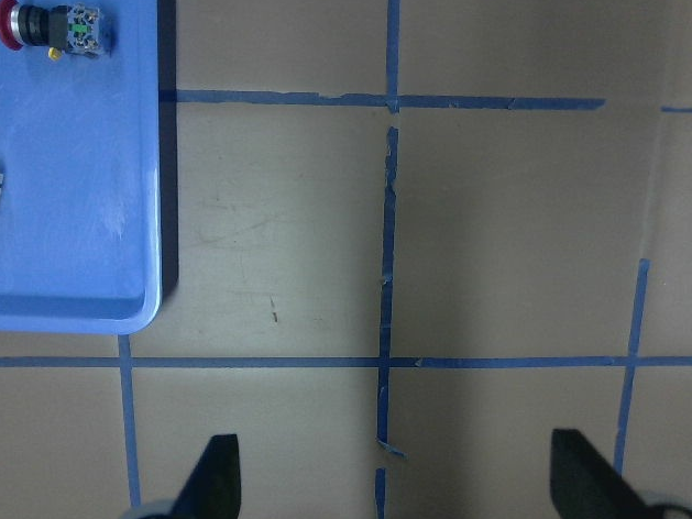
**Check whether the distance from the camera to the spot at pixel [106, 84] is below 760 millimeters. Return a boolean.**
True

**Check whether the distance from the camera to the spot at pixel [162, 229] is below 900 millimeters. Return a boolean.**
True

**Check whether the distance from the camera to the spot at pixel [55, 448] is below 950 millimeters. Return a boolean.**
True

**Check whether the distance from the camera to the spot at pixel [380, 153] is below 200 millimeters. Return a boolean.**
False

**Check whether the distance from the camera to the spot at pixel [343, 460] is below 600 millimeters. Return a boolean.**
True

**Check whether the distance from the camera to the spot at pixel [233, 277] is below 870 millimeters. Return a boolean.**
True

